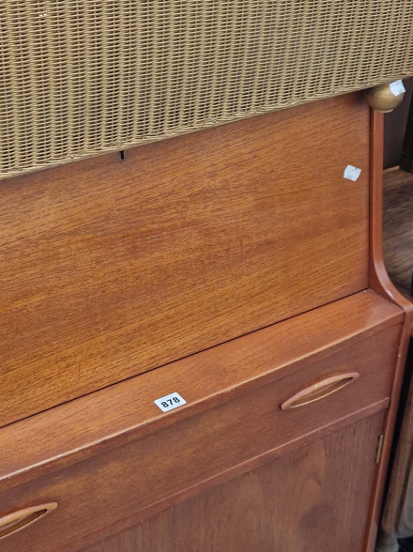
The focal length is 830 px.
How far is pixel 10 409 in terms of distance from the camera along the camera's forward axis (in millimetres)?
867

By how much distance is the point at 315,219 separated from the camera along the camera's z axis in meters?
1.03

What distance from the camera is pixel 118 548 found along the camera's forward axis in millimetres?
1017

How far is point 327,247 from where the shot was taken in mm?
1067

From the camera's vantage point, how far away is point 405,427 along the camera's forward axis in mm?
1271

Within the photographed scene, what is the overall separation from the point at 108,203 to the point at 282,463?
48 centimetres

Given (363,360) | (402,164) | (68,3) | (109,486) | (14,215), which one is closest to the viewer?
(68,3)

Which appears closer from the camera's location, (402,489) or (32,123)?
(32,123)

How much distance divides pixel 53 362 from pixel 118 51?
345 millimetres

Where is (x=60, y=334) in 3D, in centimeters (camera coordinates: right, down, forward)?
(-16, 6, 87)

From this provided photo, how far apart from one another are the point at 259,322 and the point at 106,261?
0.84 feet

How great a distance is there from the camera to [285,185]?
3.21ft

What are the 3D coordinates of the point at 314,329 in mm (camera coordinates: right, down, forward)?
(135, 66, 1070)

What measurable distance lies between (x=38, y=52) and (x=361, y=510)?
3.02 feet

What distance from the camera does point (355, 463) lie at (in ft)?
4.08

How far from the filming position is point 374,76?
36.4 inches

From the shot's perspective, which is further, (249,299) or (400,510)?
(400,510)

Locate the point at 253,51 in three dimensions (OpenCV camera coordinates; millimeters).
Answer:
(45, -219, 807)

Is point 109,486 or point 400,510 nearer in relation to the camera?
point 109,486

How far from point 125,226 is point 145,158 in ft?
0.25

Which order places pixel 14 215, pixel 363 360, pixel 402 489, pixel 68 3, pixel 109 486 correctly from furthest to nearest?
pixel 402 489
pixel 363 360
pixel 109 486
pixel 14 215
pixel 68 3

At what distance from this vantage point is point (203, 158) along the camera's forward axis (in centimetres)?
90

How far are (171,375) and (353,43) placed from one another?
0.42m
